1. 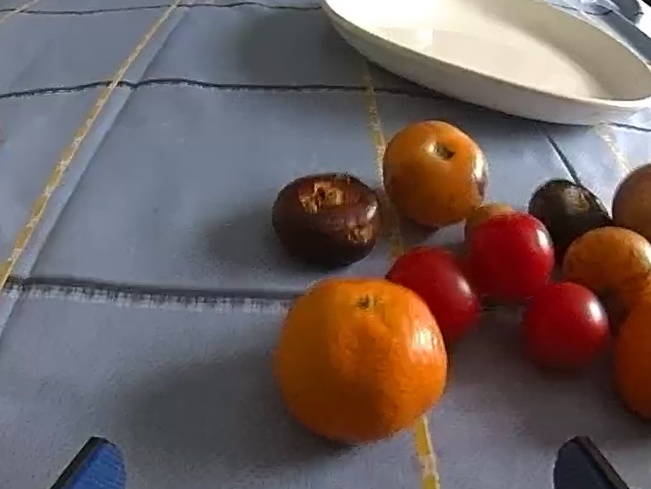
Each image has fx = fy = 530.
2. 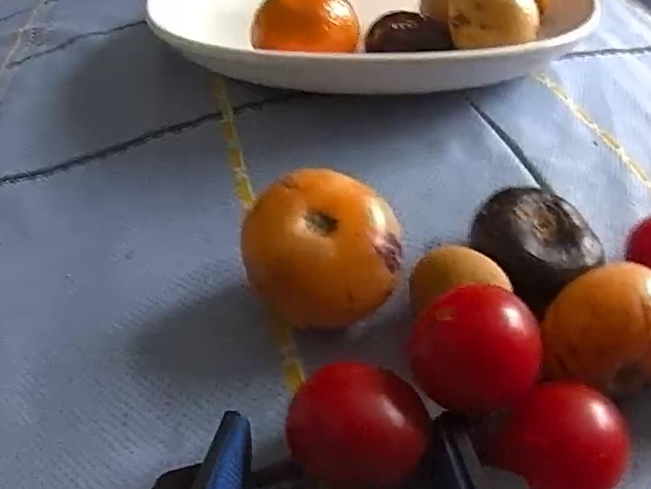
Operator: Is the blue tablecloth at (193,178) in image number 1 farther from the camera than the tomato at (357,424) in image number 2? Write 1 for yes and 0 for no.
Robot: 1
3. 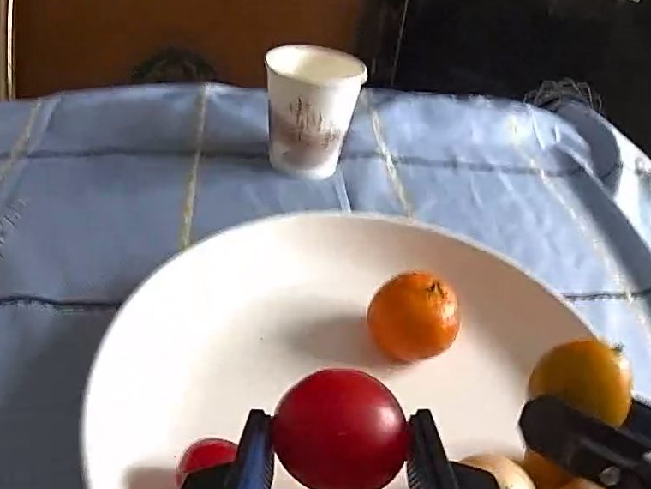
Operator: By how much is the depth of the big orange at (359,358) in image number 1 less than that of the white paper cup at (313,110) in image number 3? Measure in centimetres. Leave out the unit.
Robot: 21.8
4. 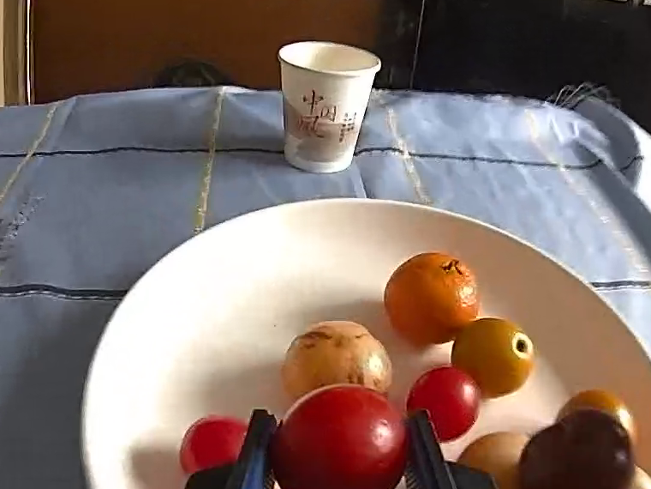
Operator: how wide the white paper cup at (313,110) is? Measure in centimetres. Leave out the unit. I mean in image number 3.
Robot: 6.0
